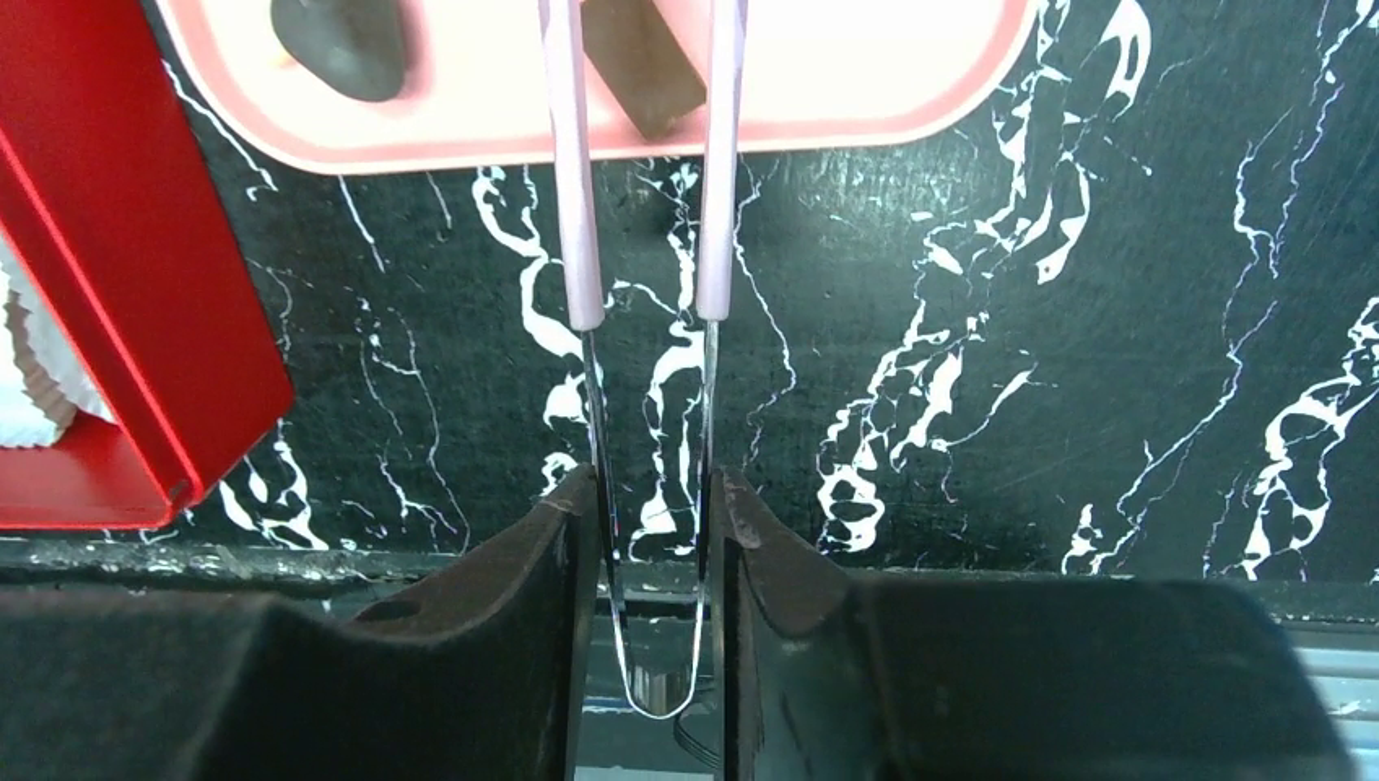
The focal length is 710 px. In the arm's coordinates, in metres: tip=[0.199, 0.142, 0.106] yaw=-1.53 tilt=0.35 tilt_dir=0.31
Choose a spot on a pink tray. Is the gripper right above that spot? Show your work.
Pink tray: pixel (869, 74)
Going straight down, the gripper lands at: (690, 302)
Error right in the image ≈ 0.048 m
Error up in the image ≈ 0.070 m
Image right, in the arm's axes = (cos(yaw), sin(yaw)) = (cos(-1.53), sin(-1.53)) = (0.041, -0.999)
Image up, in the arm's axes = (-sin(yaw), cos(yaw)) = (0.999, 0.041)
Move = error right × image right + error up × image up = 0.048 × (0.041, -0.999) + 0.070 × (0.999, 0.041) = (0.072, -0.045) m
New position = tip + move = (0.199, 0.142) + (0.072, -0.045) = (0.271, 0.097) m
Length of the move = √(0.072² + (-0.045)²) = 0.085 m
Lined up (within 0.02 m)? 0.085 ≥ 0.02, so no
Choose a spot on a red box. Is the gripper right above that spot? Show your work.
Red box: pixel (113, 215)
Going straight down, the gripper lands at: (690, 302)
Error right in the image ≈ -0.151 m
Error up in the image ≈ 0.037 m
Image right, in the arm's axes = (cos(yaw), sin(yaw)) = (cos(-1.53), sin(-1.53)) = (0.041, -0.999)
Image up, in the arm's axes = (-sin(yaw), cos(yaw)) = (0.999, 0.041)
Move = error right × image right + error up × image up = -0.151 × (0.041, -0.999) + 0.037 × (0.999, 0.041) = (0.031, 0.152) m
New position = tip + move = (0.199, 0.142) + (0.031, 0.152) = (0.230, 0.294) m
Length of the move = √(0.031² + 0.152²) = 0.155 m
Lined up (within 0.02 m)? 0.155 ≥ 0.02, so no
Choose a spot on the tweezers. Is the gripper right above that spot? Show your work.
Tweezers: pixel (657, 690)
Going straight down, the gripper lands at: (690, 302)
Error right in the image ≈ -0.015 m
Error up in the image ≈ -0.197 m
Image right, in the arm's axes = (cos(yaw), sin(yaw)) = (cos(-1.53), sin(-1.53)) = (0.041, -0.999)
Image up, in the arm's axes = (-sin(yaw), cos(yaw)) = (0.999, 0.041)
Move = error right × image right + error up × image up = -0.015 × (0.041, -0.999) + (-0.197) × (0.999, 0.041) = (-0.197, 0.007) m
New position = tip + move = (0.199, 0.142) + (-0.197, 0.007) = (0.002, 0.149) m
Length of the move = √((-0.197)² + 0.007²) = 0.197 m
Lined up (within 0.02 m)? 0.197 ≥ 0.02, so no
